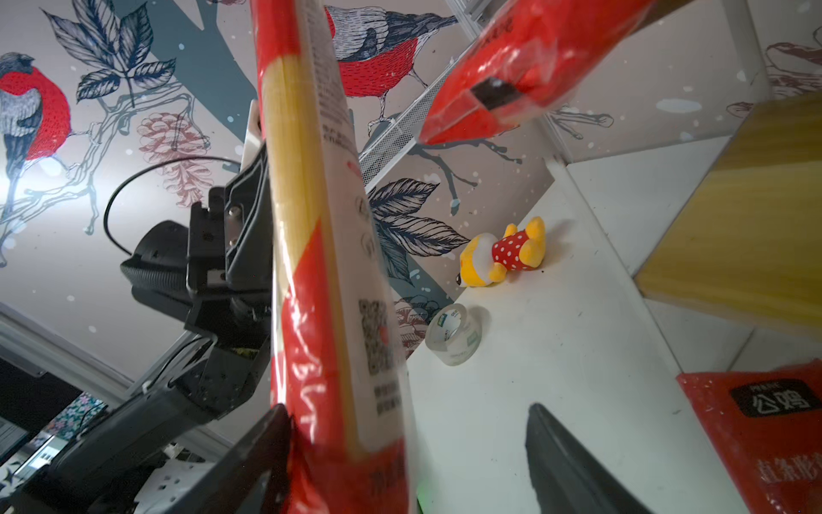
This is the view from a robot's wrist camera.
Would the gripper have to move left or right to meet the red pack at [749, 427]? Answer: right
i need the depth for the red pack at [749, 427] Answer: about 20.3 cm
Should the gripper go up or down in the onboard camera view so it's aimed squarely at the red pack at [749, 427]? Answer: down
